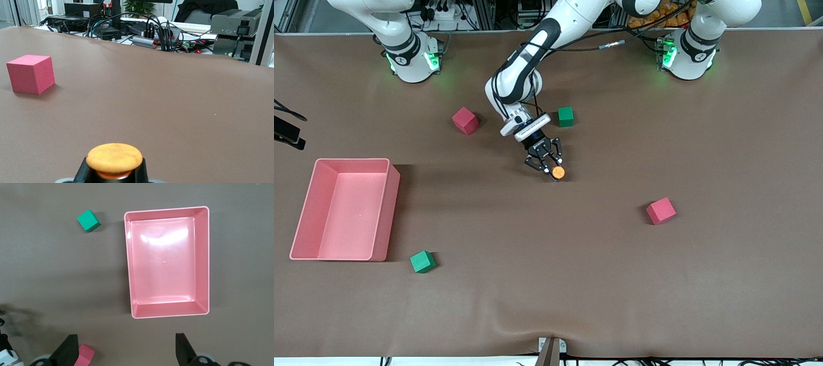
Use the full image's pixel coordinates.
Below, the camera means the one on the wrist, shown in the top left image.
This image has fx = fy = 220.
Side to side, the width of the red cube located at (31, 74) is about 8 cm.
The distance of the cap located at (114, 158) from the red cube located at (31, 74) is about 31 cm.
The cap located at (114, 158) has a depth from the camera of 15 cm.
